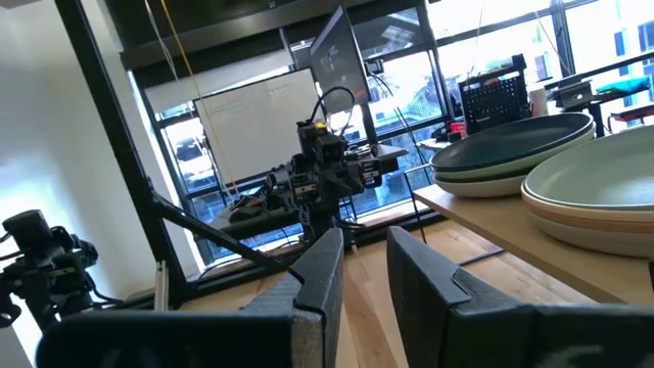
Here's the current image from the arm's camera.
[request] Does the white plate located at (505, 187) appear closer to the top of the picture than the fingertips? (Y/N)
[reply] Y
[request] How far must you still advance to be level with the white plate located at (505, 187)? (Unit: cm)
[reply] 25.3 cm
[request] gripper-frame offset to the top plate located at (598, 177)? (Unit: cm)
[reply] 23.4 cm to the right / 4.5 cm down / 19.1 cm forward
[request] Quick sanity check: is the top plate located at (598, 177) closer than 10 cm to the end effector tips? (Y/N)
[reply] N
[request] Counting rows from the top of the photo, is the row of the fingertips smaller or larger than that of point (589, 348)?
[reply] smaller
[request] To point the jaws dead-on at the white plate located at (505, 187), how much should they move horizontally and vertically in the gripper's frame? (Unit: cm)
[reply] 18.4 cm to the right / 7.9 cm down
